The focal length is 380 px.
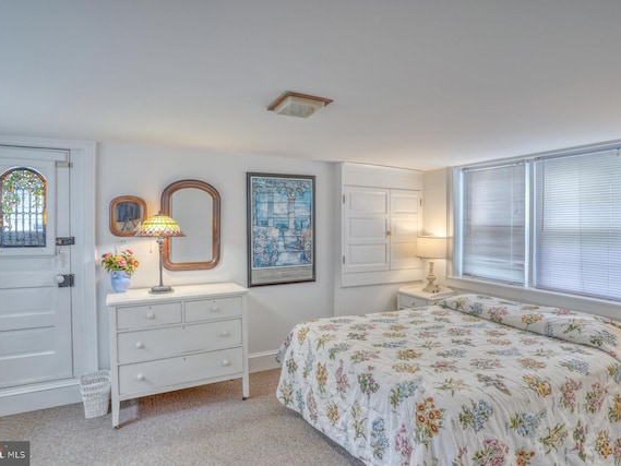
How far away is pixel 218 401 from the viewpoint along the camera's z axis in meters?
3.05

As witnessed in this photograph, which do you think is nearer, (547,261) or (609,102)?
(609,102)

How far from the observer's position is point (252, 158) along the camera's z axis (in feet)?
11.9

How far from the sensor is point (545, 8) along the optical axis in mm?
1184

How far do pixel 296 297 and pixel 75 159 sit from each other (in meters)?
2.33

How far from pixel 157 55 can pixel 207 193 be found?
2.03 m

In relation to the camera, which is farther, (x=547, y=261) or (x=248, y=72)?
(x=547, y=261)

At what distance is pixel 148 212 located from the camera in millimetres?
3223

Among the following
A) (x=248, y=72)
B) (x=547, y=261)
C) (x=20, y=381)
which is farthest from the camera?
(x=547, y=261)

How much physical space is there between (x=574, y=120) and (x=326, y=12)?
201 centimetres

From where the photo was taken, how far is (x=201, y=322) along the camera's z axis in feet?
9.64

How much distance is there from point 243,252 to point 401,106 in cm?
209

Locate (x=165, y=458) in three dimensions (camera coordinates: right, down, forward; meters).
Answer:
(-0.89, 1.38, 2.28)

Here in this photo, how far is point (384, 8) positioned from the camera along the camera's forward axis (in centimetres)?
118

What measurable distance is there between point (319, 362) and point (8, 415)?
2.39 metres

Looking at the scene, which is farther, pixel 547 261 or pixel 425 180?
pixel 425 180

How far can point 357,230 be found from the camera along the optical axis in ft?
13.4

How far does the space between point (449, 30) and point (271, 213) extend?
8.59 ft

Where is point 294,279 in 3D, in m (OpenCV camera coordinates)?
(-0.17, 0.48, 3.87)

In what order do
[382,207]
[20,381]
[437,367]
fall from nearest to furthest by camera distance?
[437,367] < [20,381] < [382,207]

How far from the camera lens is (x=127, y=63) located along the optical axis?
60.5 inches

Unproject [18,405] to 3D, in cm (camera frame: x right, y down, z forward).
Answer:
(-222, 131, 281)

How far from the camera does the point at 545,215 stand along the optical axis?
346cm
